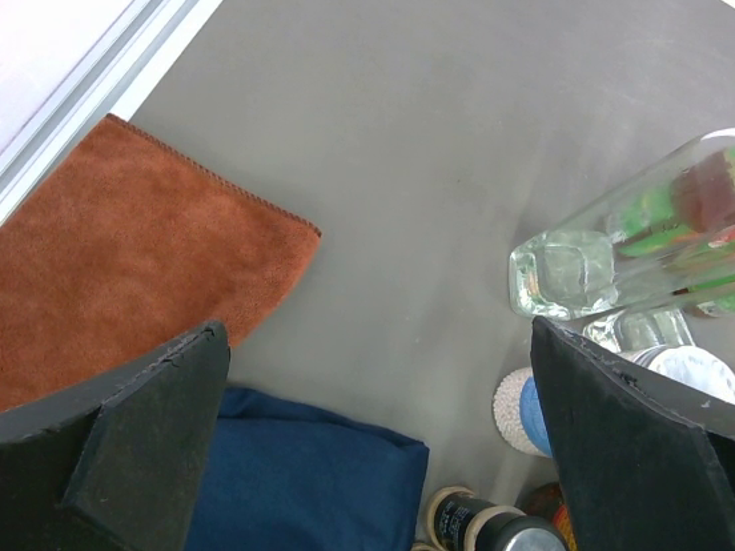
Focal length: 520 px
**From the camera's point of view, how much farther is point [581, 217] than point [200, 344]?
[A] 18.3 centimetres
[B] 26.3 centimetres
[C] 8.9 centimetres
[D] 12.8 centimetres**
A

**Is point [562, 471] farther from the camera than point [493, 374]?
[A] Yes
[B] No**
B

**What's the z-distance of point [229, 19] from the camera?
[A] 39.4 centimetres
[B] 22.9 centimetres**
A

**Could you estimate how far point [191, 167] is from the camera?
[A] 34.3 centimetres
[B] 16.7 centimetres**
A

